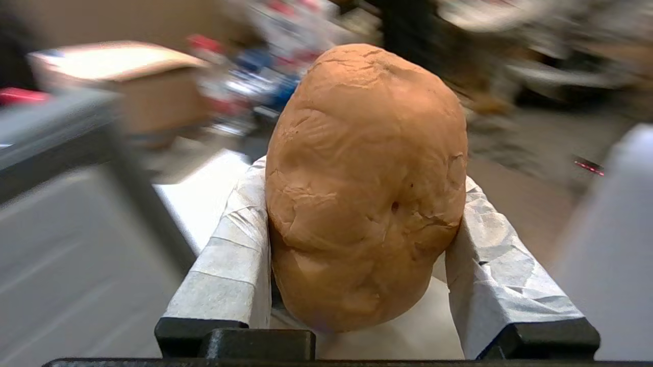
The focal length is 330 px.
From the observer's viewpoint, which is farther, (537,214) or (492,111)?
(492,111)

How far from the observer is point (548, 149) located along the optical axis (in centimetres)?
195.9

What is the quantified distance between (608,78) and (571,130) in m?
0.406

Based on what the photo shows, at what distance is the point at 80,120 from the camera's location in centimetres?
21.5

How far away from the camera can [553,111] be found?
2.232 m

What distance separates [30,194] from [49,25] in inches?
68.58

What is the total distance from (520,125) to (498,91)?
438 millimetres

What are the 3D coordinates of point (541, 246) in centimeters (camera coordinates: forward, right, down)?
(147.2, 95.5, 25.9)

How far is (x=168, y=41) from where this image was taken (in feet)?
5.981

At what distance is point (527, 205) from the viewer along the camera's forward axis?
1654 millimetres

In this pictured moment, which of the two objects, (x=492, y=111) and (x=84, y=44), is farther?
(x=492, y=111)

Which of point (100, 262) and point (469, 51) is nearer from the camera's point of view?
point (100, 262)

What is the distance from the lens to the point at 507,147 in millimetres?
1990

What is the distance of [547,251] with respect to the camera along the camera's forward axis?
1453 mm

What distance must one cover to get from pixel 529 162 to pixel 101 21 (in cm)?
232.7

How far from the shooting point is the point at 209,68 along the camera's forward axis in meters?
0.698

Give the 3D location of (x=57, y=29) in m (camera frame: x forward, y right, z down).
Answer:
(1.463, -1.180, -0.698)
